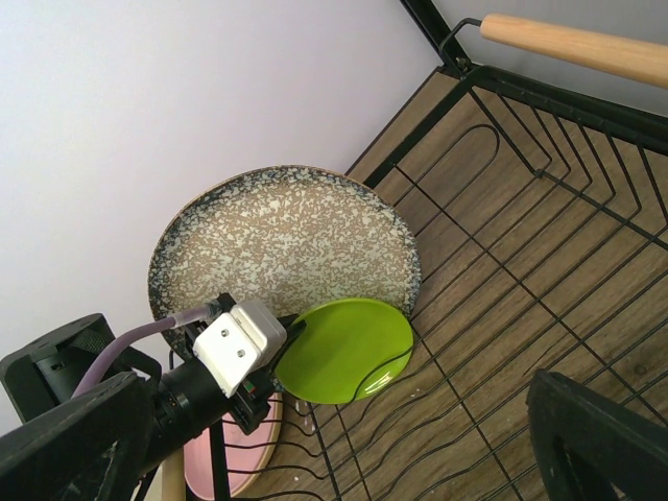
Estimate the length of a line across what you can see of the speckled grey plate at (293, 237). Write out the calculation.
Real size: about 24.1 cm
Opposite edges: (159, 243), (414, 238)
Size in pixels = sqrt((414 - 159)^2 + (243 - 238)^2) = 255 px
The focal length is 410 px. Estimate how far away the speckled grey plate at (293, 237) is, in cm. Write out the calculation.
Depth = focal length * real size / size in pixels = 410 * 24.1 / 255 = 38.7 cm
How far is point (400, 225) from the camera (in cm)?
40.1
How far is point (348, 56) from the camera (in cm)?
65.0
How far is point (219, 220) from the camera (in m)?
0.376
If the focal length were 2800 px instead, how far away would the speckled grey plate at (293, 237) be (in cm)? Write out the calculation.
Depth = focal length * real size / size in pixels = 2800 * 24.1 / 255 = 264.6 cm
